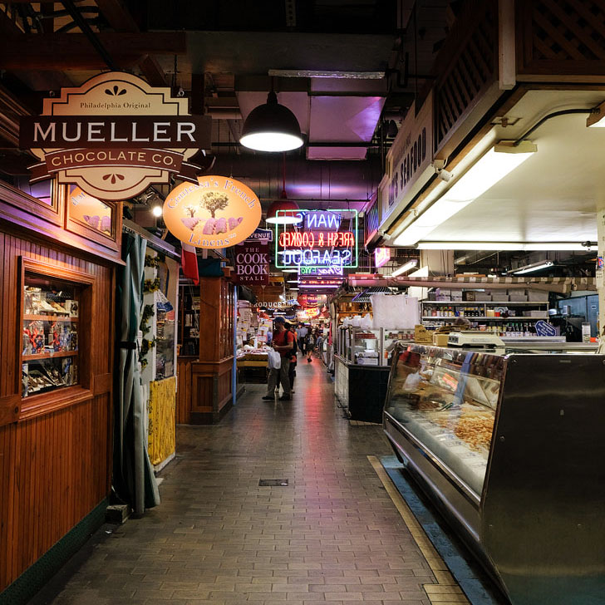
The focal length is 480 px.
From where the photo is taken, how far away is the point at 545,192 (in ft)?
14.8

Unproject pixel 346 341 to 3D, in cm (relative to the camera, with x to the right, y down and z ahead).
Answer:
(102, 91, 1130)

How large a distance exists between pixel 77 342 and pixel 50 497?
1.39 metres

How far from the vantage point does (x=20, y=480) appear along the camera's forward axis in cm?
338

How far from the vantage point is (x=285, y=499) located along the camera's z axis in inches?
215

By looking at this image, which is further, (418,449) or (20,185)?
(418,449)

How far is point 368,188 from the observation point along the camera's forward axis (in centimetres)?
973

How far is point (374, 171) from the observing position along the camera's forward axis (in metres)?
9.62

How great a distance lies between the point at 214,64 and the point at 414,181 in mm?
2549

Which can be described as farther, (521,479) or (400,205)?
(400,205)

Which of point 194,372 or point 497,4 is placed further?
point 194,372

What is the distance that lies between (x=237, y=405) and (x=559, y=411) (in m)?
9.68

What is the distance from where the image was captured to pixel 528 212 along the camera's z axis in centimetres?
520

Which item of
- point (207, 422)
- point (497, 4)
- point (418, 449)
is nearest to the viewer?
point (497, 4)

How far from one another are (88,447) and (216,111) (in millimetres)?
5415

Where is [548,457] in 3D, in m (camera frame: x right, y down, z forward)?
(1.56, 0.98, 3.04)

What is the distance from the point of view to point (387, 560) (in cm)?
400

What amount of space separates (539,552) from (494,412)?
923 mm

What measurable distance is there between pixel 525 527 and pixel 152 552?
3.01 metres

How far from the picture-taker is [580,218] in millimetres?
5480

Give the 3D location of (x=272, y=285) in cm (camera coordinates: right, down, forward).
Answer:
(-114, -64, 1808)

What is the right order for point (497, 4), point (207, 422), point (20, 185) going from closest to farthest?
point (497, 4) < point (20, 185) < point (207, 422)

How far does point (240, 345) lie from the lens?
54.3ft
